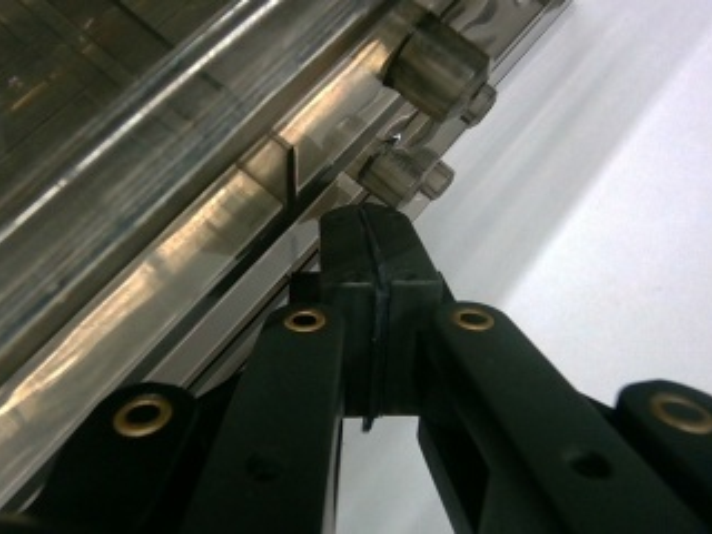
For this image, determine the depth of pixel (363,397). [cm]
8.5

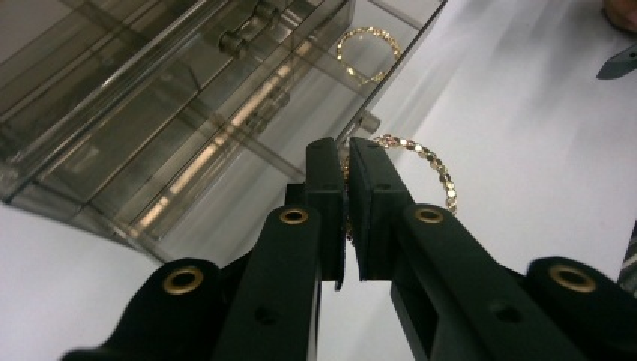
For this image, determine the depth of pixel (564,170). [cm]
23.3

